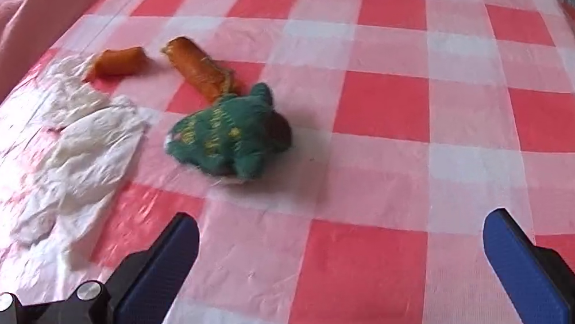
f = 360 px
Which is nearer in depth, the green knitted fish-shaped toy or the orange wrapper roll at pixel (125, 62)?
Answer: The green knitted fish-shaped toy.
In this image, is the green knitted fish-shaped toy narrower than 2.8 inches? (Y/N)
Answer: Y.
